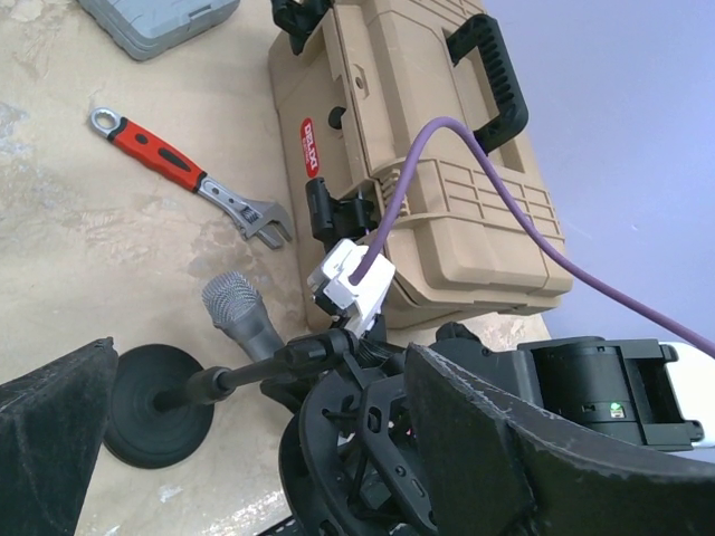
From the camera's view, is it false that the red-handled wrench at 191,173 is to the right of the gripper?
Yes
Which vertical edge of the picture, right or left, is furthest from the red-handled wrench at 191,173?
Right
